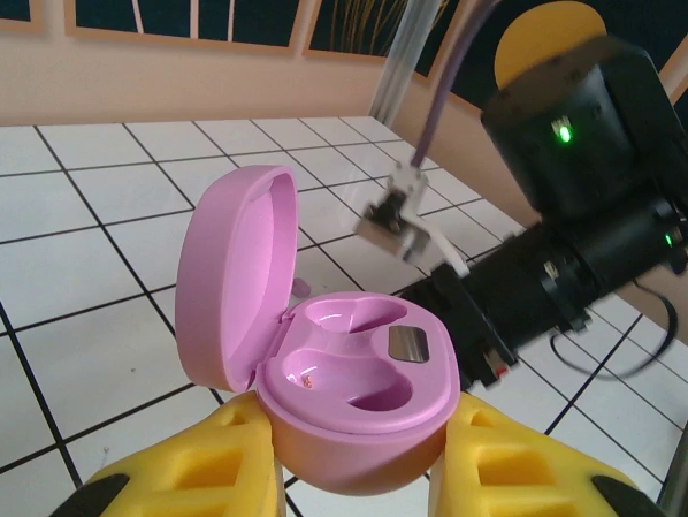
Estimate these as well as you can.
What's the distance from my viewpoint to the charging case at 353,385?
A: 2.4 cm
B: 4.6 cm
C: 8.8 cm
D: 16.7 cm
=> C
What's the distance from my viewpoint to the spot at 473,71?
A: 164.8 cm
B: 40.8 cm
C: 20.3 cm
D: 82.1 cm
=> D
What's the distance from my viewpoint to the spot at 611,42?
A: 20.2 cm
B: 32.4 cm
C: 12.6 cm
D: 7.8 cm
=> A
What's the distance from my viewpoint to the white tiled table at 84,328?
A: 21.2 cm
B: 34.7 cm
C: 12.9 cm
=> B
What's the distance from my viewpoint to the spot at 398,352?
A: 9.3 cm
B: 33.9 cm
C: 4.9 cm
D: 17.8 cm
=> A
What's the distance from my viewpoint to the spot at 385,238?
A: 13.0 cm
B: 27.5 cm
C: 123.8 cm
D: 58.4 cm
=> B
